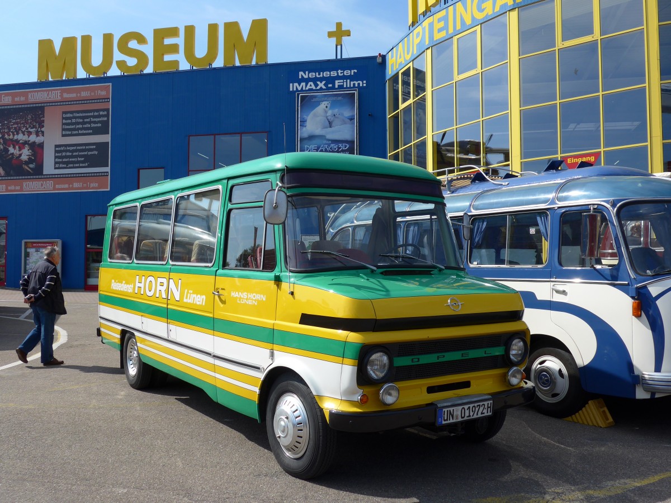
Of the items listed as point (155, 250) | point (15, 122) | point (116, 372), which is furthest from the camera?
point (15, 122)

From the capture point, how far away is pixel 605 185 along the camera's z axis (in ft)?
19.9

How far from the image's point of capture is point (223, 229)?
5539 mm

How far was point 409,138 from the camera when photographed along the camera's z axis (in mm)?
22328

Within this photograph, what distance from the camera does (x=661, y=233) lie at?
226 inches

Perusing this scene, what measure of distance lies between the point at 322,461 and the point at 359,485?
36cm

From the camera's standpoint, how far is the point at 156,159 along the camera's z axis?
27.6 m

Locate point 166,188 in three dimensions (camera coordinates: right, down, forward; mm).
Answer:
(-2031, -762, 7043)

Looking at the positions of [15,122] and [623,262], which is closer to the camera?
[623,262]

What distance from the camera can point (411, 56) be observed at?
71.4 feet

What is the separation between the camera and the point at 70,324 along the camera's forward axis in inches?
577

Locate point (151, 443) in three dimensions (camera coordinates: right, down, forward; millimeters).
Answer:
(-1698, 1775, 5422)

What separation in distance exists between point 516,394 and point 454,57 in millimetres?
16611

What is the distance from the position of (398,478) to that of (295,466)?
801 mm

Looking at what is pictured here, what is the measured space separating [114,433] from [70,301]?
18100 mm

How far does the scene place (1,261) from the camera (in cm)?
2911

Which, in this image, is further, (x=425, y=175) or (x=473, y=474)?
(x=425, y=175)

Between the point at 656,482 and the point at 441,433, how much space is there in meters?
1.87

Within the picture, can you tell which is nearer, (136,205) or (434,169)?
(136,205)

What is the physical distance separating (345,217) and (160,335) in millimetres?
3043

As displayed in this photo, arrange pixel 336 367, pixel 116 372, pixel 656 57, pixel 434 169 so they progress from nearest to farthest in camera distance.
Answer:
pixel 336 367 < pixel 116 372 < pixel 656 57 < pixel 434 169

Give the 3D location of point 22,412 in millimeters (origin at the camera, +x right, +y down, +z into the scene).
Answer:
(-3437, 1766, 6445)

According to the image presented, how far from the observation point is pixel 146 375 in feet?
24.5
